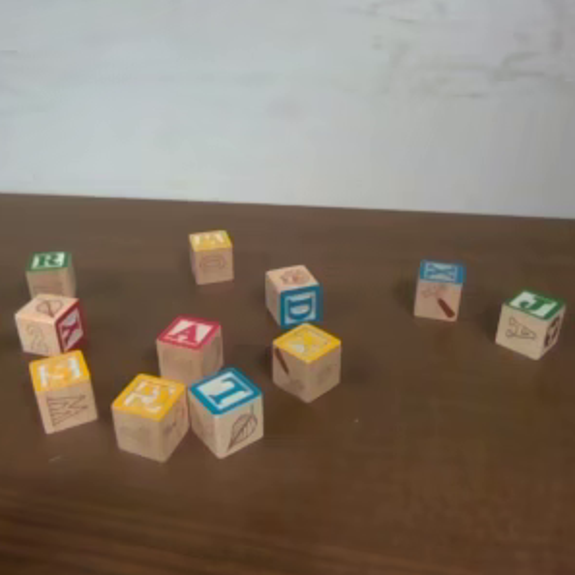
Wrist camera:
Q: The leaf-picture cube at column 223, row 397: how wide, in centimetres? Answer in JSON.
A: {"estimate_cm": 4.2}
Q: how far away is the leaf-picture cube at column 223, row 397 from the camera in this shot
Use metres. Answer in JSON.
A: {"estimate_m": 0.335}
